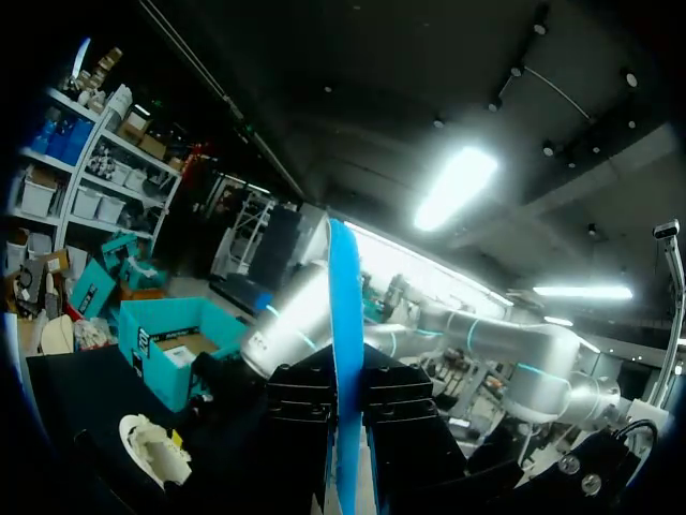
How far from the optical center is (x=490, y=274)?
17.195 feet

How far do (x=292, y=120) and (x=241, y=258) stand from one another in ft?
9.23

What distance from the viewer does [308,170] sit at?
510.6 centimetres

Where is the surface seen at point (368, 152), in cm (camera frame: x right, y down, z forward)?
(32.1, -193.8, 358.7)

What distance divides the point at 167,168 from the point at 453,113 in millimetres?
3109

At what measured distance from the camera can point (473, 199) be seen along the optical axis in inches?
123.62

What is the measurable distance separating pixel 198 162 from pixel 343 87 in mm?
2074

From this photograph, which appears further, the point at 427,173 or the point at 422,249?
the point at 422,249

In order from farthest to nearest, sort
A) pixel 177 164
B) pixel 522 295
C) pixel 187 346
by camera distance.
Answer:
1. pixel 522 295
2. pixel 177 164
3. pixel 187 346

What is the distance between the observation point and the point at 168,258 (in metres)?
2.44

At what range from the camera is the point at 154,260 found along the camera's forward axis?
2.08 meters

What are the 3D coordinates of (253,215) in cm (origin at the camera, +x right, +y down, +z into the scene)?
(-202.9, -104.5, 440.0)

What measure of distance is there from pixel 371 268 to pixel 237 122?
469.8 centimetres

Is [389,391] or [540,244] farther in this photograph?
[540,244]

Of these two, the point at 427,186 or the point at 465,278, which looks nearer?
the point at 427,186

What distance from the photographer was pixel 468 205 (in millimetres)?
3403

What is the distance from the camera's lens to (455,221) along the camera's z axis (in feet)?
13.97

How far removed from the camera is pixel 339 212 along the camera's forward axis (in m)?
6.30

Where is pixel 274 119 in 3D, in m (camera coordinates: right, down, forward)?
(-1.299, -2.518, 3.195)

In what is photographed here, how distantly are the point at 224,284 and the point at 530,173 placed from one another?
328.0 cm

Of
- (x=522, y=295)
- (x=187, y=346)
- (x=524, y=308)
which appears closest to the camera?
(x=187, y=346)

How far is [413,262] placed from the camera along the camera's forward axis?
5.85 meters

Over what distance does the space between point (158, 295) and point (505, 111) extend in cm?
338.2
